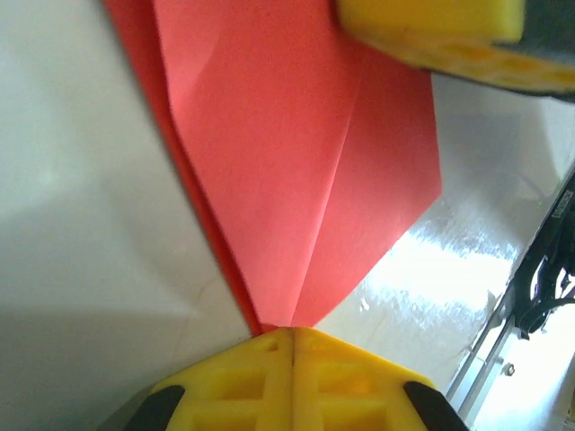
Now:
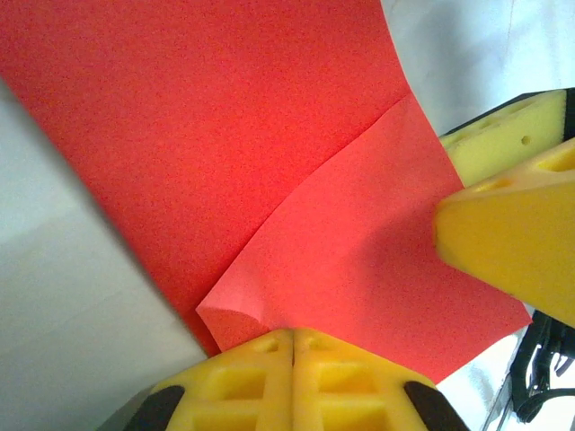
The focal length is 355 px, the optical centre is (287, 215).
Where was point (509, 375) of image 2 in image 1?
[514, 282]
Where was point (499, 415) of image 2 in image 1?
[501, 324]
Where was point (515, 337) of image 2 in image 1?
[520, 244]
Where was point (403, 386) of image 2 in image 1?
on the gripper
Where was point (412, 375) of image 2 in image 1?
on the gripper
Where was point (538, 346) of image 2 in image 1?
[545, 257]
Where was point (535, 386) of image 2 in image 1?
[539, 300]
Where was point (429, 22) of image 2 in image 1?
out of view
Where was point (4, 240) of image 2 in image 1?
out of view
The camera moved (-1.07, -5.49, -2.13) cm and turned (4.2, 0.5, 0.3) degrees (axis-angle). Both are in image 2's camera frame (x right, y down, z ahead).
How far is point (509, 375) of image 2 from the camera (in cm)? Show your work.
In image 1: (514, 282)
Lens distortion: small
With the camera's turn undone = (514, 282) rotated by (-4.2, -0.5, -0.3) degrees = (514, 308)
Shift in y = 308 - 375 = -67 px
Pixels from centre = 308 - 215 = 93 px
Depth = (focal length × move down - pixels from centre × move ahead) / shift = (355 × (-5.49) - 93 × (-2.13)) / (-67) = (-1948.95 - (-198.09)) / (-67) = -1750.86 / (-67) = 26.1 cm
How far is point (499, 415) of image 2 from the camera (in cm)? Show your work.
In image 1: (501, 324)
Lens distortion: small
With the camera's turn undone = (501, 324) rotated by (-4.2, -0.5, -0.3) degrees = (503, 351)
Shift in y = 351 - 415 = -64 px
Pixels from centre = 351 - 215 = 136 px
Depth = (focal length × move down - pixels from centre × move ahead) / shift = (355 × (-5.49) - 136 × (-2.13)) / (-64) = (-1948.95 - (-289.68)) / (-64) = -1659.27 / (-64) = 25.9 cm
